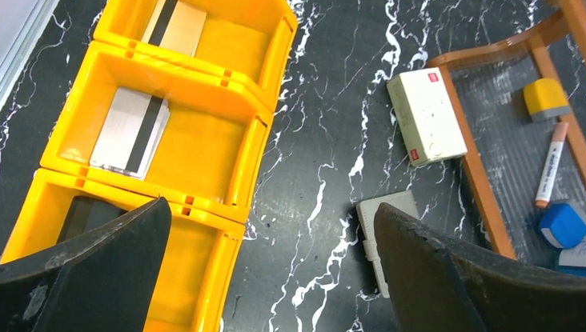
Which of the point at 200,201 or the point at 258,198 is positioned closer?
the point at 200,201

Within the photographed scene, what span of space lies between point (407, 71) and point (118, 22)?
0.347m

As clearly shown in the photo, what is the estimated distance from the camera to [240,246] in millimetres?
366

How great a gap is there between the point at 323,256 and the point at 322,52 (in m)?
0.248

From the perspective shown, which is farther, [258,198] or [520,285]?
[258,198]

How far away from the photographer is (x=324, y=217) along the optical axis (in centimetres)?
39.4

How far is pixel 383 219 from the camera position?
0.139 meters

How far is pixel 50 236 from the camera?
11.61 inches

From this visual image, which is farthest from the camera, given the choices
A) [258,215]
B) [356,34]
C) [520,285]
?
[356,34]

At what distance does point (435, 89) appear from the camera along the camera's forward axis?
16.71 inches

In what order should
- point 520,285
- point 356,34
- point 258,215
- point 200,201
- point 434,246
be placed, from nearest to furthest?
point 520,285, point 434,246, point 200,201, point 258,215, point 356,34

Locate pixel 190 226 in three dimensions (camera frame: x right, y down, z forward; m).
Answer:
(-0.107, 0.063, 0.355)

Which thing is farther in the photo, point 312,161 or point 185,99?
point 312,161

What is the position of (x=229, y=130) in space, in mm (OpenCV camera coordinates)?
(-71, -39, 385)

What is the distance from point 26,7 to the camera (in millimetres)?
360

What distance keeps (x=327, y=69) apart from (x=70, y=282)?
0.398 m

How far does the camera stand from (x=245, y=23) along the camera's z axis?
411mm

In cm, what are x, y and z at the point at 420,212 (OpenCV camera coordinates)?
(15.3, 5.6, 42.4)

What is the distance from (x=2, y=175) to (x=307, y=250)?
12.57 inches

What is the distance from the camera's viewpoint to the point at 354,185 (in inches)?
16.18

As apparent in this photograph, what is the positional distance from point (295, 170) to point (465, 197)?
0.724 feet

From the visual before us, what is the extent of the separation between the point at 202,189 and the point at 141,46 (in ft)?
0.498

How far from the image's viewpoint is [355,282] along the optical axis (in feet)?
1.273
